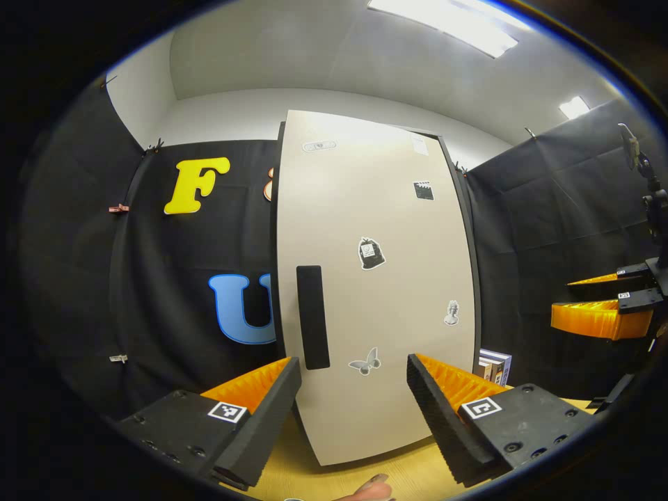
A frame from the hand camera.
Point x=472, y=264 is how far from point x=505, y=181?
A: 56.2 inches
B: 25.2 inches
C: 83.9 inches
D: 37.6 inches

D: 37.6 inches

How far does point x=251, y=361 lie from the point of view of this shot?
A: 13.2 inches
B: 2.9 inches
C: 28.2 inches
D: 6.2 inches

C: 28.2 inches

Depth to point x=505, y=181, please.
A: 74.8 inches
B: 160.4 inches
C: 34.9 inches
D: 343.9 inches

C: 34.9 inches

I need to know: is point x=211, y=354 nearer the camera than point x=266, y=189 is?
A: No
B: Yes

B: Yes

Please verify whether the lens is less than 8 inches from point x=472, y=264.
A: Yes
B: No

B: No

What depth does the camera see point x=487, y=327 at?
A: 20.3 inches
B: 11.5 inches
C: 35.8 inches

C: 35.8 inches

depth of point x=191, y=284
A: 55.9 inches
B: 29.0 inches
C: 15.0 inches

B: 29.0 inches

